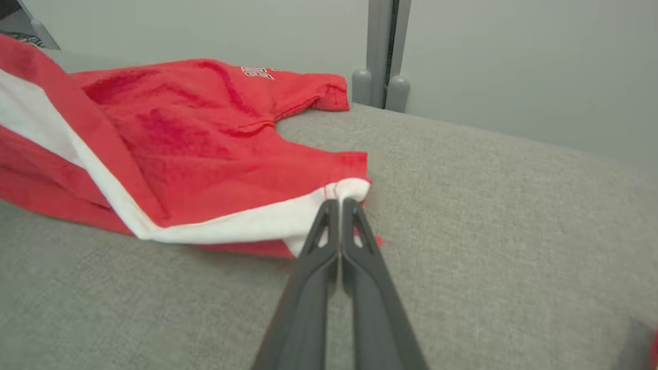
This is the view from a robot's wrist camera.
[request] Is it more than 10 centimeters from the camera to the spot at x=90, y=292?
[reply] yes
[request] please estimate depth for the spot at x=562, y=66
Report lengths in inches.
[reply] 16.5 inches, roughly.
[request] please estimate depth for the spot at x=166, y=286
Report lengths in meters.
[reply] That's 0.170 meters.
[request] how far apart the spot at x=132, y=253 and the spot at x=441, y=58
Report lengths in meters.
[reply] It comes to 0.494 meters.
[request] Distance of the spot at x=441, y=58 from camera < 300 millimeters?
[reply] no
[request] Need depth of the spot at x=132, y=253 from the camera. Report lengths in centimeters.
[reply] Its depth is about 18.4 centimeters.
